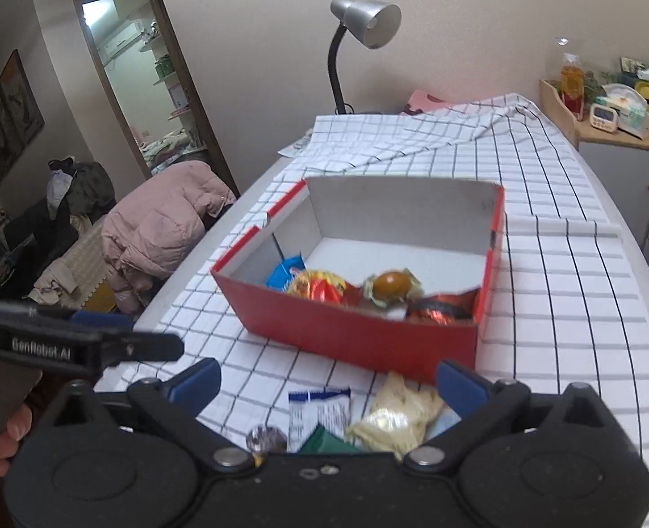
The distance between the lens and the spot at [235, 115] is 123 cm.
By my estimate, the spot at [204, 66] is 112 cm from the camera.
From the viewpoint of this photo, the spot at [151, 159] is 324 cm away.
From the viewpoint of this photo, the spot at [391, 232] is 47 cm away.
In camera coordinates, the spot at [249, 321] has a depth of 39 cm.
In this image, the depth of the spot at [463, 245] is roughly 42 cm.
The spot at [161, 371] has a depth from the camera of 40 cm.
